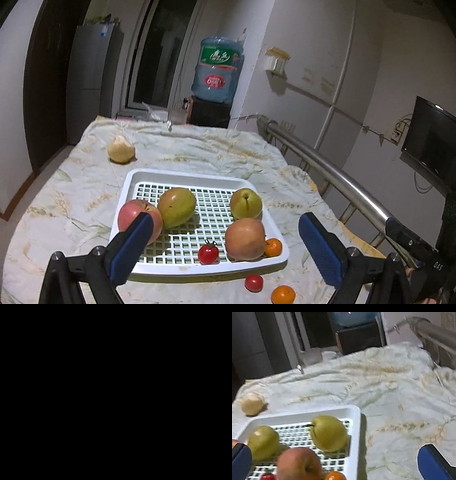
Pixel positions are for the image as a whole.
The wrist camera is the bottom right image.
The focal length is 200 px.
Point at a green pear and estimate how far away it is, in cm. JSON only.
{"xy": [329, 432], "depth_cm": 34.9}
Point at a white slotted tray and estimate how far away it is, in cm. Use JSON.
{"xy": [353, 447], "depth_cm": 34.4}
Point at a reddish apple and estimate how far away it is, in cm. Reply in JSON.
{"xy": [299, 469], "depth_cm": 27.2}
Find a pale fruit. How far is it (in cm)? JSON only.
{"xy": [252, 403], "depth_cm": 61.0}
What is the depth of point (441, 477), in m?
0.078
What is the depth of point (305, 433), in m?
0.455
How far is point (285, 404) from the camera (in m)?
0.633
